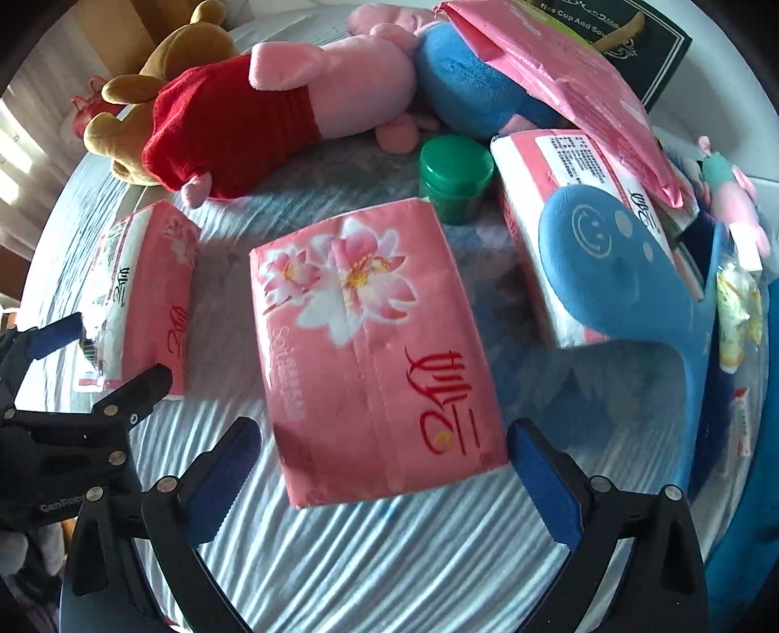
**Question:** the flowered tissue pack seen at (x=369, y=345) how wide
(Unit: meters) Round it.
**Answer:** About 0.08 meters.

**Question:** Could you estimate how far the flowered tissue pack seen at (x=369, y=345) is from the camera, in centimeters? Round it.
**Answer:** About 10 centimeters.

